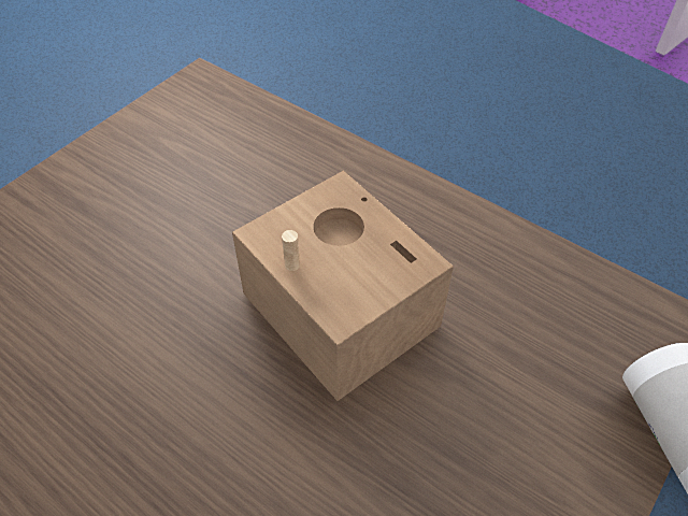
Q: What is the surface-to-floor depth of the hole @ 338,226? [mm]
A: 12 millimeters
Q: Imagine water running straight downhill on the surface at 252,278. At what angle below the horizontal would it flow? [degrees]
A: 90 degrees
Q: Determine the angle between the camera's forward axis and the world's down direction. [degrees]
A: 39 degrees
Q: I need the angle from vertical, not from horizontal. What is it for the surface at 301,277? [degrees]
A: 90 degrees
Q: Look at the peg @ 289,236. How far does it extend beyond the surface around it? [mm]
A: 30 millimeters
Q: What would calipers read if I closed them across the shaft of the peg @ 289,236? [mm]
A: 10 millimeters
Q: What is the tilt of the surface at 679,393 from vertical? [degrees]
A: 60 degrees
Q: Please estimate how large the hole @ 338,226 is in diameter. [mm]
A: 37 millimeters
